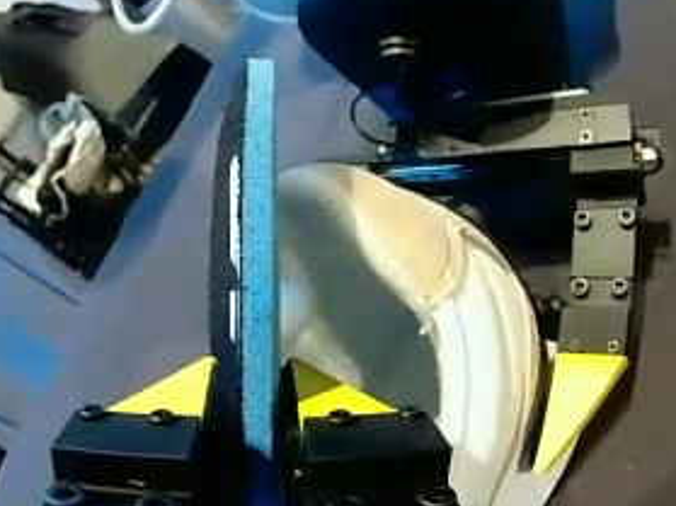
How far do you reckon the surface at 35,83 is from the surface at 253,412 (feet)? 8.8 ft.
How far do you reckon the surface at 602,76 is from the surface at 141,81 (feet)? 8.2 ft.
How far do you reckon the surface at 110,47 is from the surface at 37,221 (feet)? 3.6 ft.
